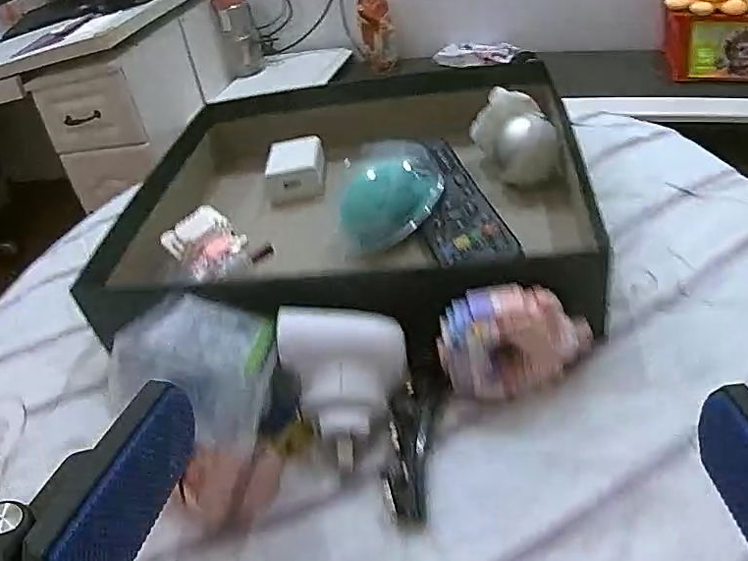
In pixel coordinates with the origin at the top-left and y increasing downward, which has the smaller y value: the black remote or the silver ball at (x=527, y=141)?
[1] the silver ball
[2] the black remote
[1]
Suppose the picture is rotated 270 degrees counterclockwise. Is the silver ball then in the bottom or top half?
[1] top
[2] bottom
[2]
Panning which way, right or left, would bring the silver ball through the centre of the view before it exits?
[1] right
[2] left
[1]
